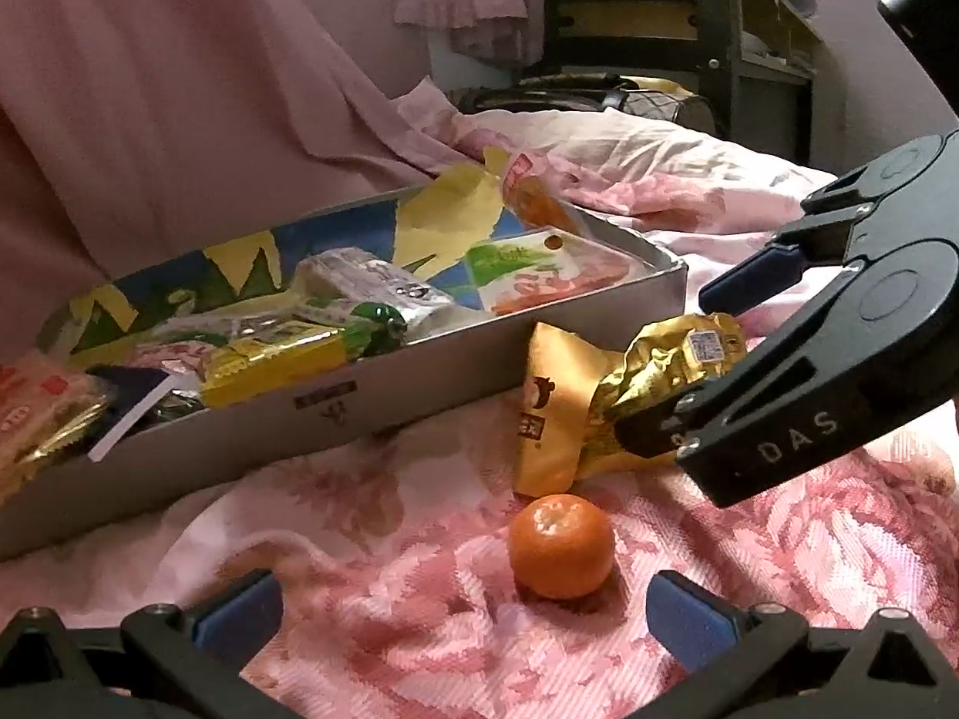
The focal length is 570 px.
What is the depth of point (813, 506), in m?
0.19
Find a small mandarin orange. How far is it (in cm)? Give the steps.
Position in the image: (562, 545)
Opposite edges: (559, 493), (563, 602)
Size in the image = √((563 − 559)² + (602 − 493)²) = 109 px
Actual size ≈ 3.5 cm
Depth = focal length × actual size ÷ size in the image = 570 × 3.5 ÷ 109 = 18.3 cm
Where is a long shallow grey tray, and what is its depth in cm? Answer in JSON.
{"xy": [323, 414], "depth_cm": 21.4}
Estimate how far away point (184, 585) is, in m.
0.17
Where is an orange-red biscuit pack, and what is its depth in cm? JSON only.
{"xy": [18, 403], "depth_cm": 18.2}
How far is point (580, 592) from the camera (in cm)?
17.3
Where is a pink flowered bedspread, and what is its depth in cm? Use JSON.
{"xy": [385, 519], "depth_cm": 20.1}
